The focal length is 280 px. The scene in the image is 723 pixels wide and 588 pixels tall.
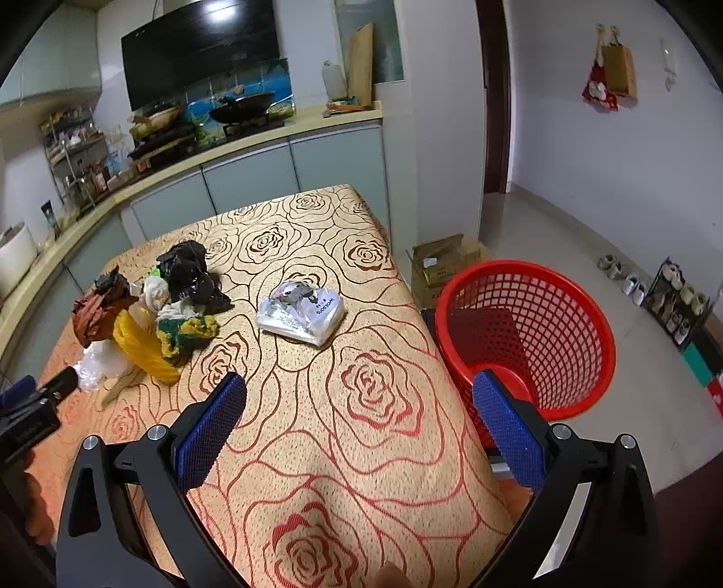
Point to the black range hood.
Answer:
(198, 49)

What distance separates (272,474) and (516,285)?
0.34m

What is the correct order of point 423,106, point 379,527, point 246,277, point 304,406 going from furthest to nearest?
point 423,106 → point 246,277 → point 304,406 → point 379,527

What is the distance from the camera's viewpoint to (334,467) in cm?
16.3

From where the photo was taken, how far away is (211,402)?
0.268 feet

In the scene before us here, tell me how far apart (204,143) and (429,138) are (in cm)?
107.0

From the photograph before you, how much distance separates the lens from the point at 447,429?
173 millimetres

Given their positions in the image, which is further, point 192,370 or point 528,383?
point 528,383

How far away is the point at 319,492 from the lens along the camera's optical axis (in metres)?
0.15

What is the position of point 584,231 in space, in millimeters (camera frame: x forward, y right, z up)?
(1455, 1601, 465)

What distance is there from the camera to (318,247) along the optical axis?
0.37 metres

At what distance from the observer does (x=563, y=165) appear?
143.3 cm

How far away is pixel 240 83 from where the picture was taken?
1.08 meters

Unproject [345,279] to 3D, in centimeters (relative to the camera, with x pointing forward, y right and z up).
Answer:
(31.1, -1.5, 1.9)

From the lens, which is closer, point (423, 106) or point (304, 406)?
point (304, 406)

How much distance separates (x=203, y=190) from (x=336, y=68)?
38.21 inches

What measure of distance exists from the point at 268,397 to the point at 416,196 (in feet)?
3.05

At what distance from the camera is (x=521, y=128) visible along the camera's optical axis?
164.4 centimetres
